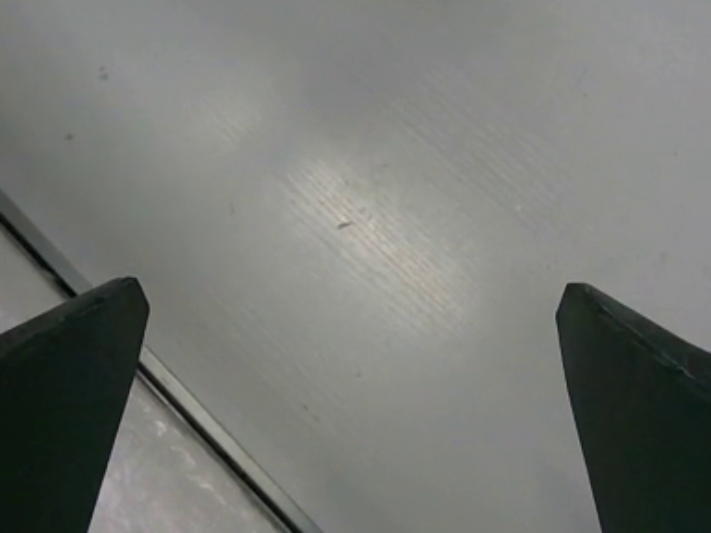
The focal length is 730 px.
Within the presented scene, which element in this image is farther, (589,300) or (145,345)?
(145,345)

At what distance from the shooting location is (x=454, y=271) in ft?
1.130

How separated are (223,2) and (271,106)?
0.234ft

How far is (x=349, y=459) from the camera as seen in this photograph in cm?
33.5

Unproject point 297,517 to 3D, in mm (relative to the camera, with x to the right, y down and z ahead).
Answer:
(-26, 111, 333)

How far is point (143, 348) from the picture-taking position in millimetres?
359

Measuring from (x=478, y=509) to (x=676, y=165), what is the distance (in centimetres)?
18.3

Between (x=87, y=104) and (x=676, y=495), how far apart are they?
1.231 ft

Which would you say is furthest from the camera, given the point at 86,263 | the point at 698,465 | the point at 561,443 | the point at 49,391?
the point at 86,263

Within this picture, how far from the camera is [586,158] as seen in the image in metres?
0.345

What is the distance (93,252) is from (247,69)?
125 millimetres

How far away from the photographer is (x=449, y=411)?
1.089ft

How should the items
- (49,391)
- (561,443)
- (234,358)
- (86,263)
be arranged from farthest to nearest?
(86,263)
(234,358)
(561,443)
(49,391)

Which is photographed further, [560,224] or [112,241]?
[112,241]

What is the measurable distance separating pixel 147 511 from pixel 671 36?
339 millimetres

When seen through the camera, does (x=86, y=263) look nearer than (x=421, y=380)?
No

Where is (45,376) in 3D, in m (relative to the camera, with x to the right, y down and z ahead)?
(-0.046, 0.016, 0.110)

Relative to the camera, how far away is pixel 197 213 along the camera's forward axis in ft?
1.218

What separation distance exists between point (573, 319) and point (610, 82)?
25.0 centimetres

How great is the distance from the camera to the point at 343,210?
0.359 metres

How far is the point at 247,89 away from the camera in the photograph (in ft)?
1.251

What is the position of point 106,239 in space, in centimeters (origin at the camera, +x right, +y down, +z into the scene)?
(-12.8, -1.4, 37.6)

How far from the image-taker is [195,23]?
395 millimetres
